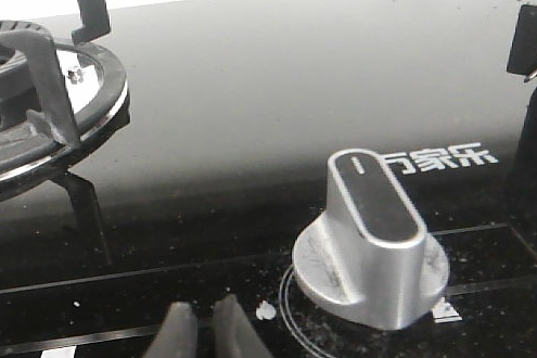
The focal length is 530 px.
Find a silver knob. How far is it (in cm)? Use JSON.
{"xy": [372, 245], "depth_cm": 12.6}
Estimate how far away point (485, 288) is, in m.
0.161
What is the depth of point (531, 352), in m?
0.142
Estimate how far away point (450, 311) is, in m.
0.155
